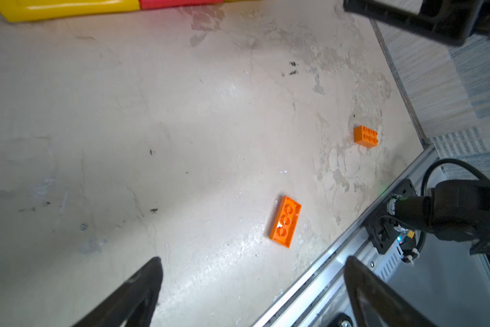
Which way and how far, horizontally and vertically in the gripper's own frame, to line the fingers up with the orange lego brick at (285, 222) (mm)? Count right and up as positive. [48, -118]
